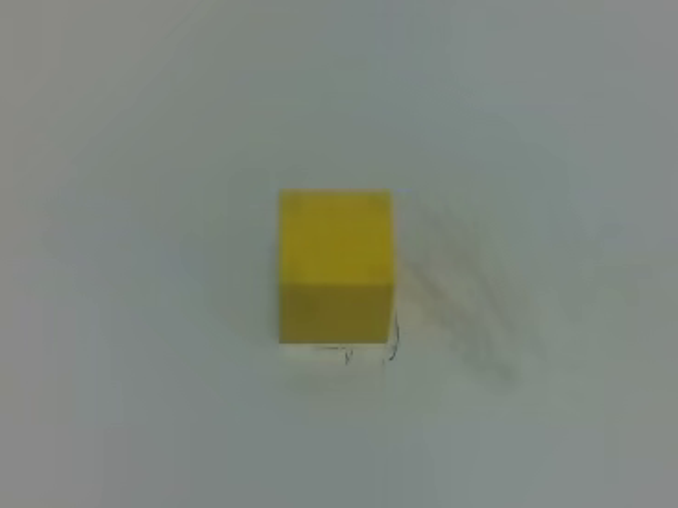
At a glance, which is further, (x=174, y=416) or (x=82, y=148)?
(x=82, y=148)

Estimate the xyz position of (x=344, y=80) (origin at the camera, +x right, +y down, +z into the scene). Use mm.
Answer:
(2, -73, 471)

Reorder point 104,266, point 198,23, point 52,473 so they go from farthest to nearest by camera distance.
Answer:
1. point 198,23
2. point 104,266
3. point 52,473

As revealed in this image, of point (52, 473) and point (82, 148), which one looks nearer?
point (52, 473)

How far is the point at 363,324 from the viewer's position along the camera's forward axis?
38.9 cm

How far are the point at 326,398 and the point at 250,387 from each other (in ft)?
0.087

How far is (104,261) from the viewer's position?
41.7cm

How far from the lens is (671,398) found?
1.277 ft

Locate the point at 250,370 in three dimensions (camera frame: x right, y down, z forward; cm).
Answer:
(-3.1, 4.1, 39.2)

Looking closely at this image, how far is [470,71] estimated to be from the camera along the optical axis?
1.559 feet

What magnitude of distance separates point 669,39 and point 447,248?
15.1 centimetres

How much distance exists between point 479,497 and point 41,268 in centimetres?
17.8

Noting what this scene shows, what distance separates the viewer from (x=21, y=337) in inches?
15.67

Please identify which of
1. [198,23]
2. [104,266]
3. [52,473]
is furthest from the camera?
[198,23]

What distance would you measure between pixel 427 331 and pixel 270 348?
57mm

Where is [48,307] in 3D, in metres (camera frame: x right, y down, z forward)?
(-0.104, 0.019, 0.405)

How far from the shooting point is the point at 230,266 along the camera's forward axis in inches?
16.39

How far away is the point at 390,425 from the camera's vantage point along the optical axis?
0.381 metres

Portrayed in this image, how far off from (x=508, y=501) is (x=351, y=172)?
5.73 inches

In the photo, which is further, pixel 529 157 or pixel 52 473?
pixel 529 157

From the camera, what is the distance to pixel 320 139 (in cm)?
45.2

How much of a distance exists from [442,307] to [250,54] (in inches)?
5.75

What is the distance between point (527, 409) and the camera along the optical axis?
385mm
